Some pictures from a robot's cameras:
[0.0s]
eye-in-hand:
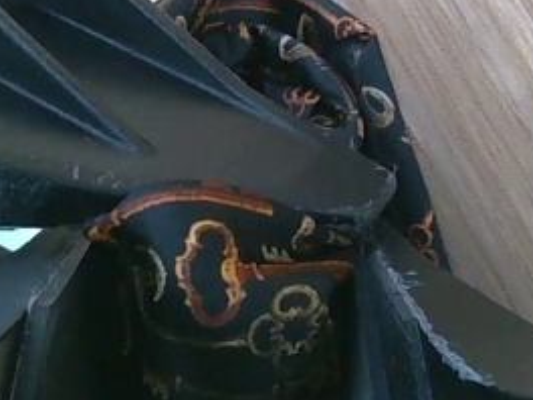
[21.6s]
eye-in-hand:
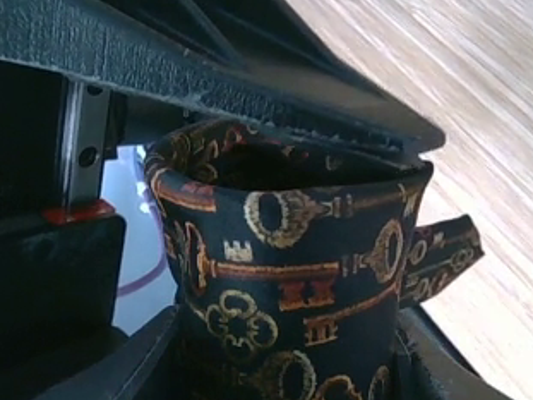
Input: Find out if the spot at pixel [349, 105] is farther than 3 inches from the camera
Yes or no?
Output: yes
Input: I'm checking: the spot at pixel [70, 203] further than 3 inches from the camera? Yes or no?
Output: yes
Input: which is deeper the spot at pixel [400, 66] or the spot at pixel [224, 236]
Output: the spot at pixel [400, 66]
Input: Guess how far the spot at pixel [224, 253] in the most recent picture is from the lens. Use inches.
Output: 3.9 inches
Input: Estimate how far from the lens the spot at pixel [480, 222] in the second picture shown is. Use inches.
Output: 14.0 inches
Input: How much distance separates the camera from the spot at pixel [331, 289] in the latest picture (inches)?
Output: 3.9 inches
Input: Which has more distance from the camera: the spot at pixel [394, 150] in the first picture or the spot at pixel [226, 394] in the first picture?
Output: the spot at pixel [394, 150] in the first picture
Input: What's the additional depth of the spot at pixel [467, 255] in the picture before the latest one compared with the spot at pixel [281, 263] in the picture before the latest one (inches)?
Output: 1.5 inches
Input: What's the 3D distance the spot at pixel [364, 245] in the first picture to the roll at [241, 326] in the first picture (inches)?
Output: 0.9 inches
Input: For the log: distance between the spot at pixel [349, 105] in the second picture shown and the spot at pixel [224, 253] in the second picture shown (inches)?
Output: 1.4 inches
